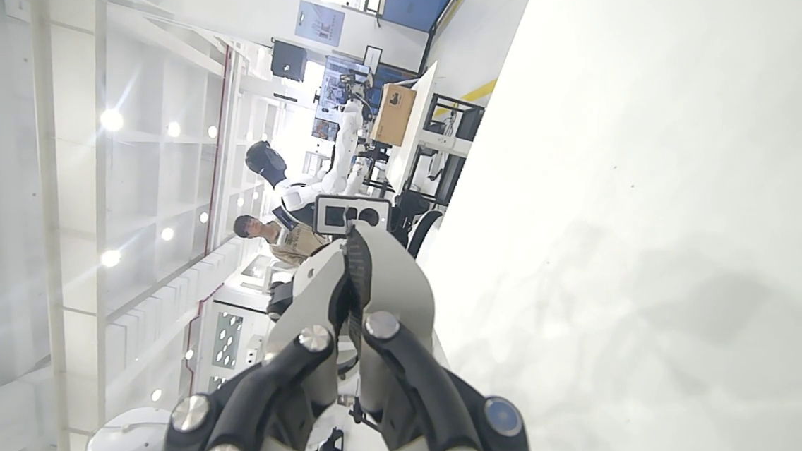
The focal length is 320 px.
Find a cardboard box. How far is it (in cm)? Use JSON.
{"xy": [398, 99], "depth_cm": 167.4}
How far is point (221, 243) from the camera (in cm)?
571.5
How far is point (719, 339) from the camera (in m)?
0.159
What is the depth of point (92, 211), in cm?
326.0
